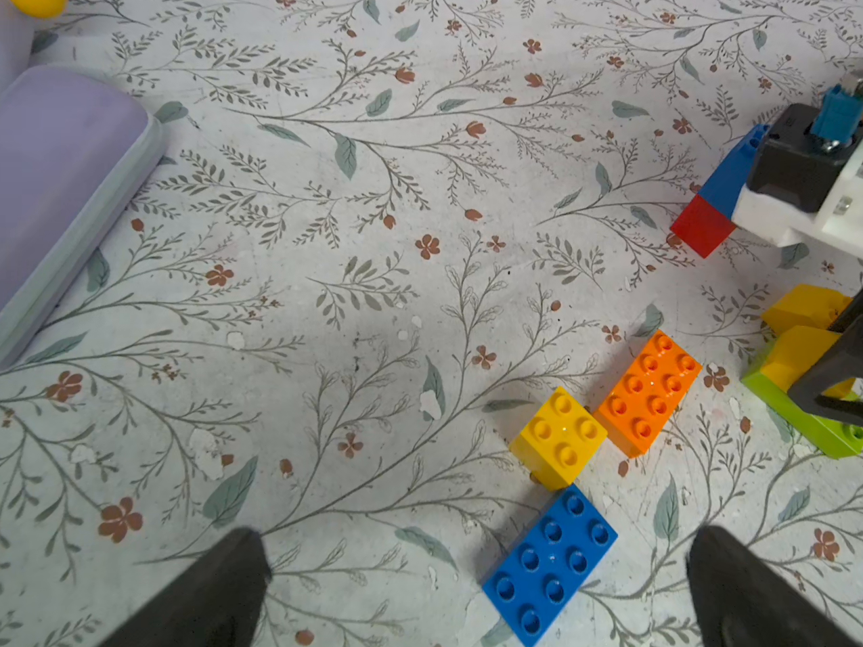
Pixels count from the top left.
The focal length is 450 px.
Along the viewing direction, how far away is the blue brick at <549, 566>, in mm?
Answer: 210 mm
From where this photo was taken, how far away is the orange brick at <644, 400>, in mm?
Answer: 248 mm
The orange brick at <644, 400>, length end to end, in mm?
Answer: 65 mm
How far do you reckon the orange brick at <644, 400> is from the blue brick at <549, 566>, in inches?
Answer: 4 in
